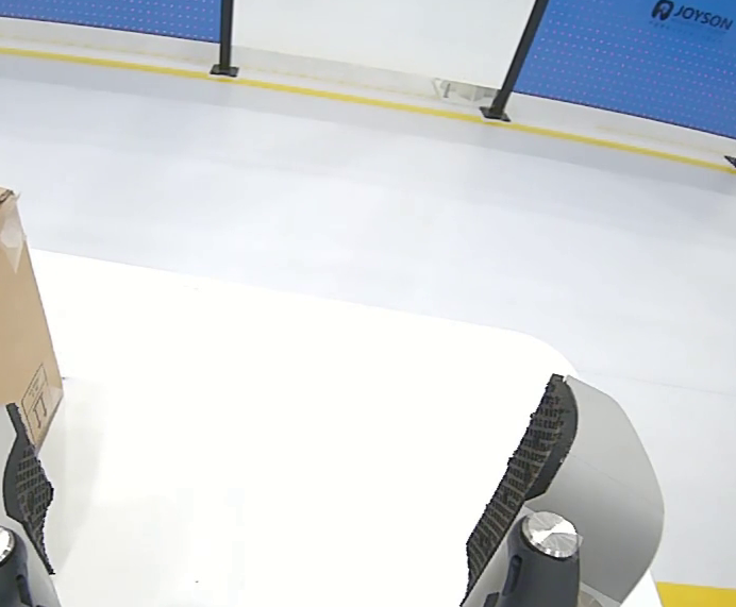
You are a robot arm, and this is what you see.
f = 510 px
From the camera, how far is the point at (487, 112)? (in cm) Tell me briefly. The range from the camera to the point at (487, 112) is 290 centimeters.
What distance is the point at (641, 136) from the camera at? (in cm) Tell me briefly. In camera coordinates, the point at (641, 136) has a depth of 305 centimeters.
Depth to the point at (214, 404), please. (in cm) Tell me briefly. The range from the camera to the point at (214, 404) is 36 centimeters.
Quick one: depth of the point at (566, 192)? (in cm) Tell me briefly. The point at (566, 192) lies at roughly 233 centimeters from the camera.
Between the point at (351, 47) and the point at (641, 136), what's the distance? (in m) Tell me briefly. Straight-line distance, the point at (351, 47) to the point at (641, 136): 1.65 meters.
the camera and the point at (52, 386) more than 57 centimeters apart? no
